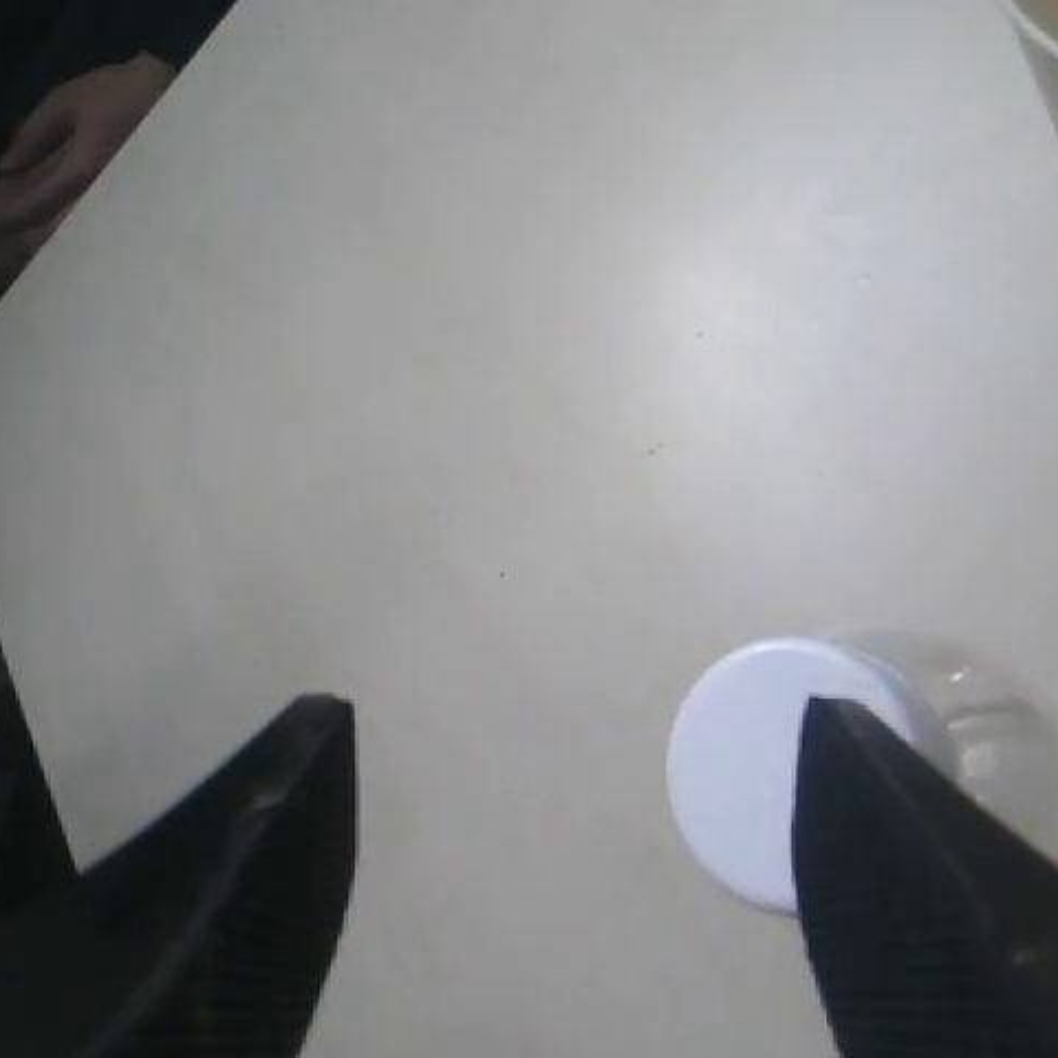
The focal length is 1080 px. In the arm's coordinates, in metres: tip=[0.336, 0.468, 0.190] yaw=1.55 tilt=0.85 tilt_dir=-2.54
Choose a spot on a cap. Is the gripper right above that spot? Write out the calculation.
Cap: pixel (748, 770)
Where the gripper would land: (742, 786)
Gap right in the image ≈ 0.001 m
Gap up in the image ≈ 0.002 m
Image right, in the arm's axes = (cos(yaw), sin(yaw)) = (cos(1.55), sin(1.55)) = (0.021, 1.000)
Image up, in the arm's axes = (-sin(yaw), cos(yaw)) = (-1.000, 0.021)
Move = gap right × image right + gap up × image up = 0.001 × (0.021, 1.000) + 0.002 × (-1.000, 0.021) = (-0.002, 0.001) m
Goal = tip + move = (0.336, 0.468) + (-0.002, 0.001) = (0.334, 0.469) m
Length of the move = √((-0.002)² + 0.001²) = 0.002 m
Lined up (within 0.02 m)? 0.002 < 0.02, so yes
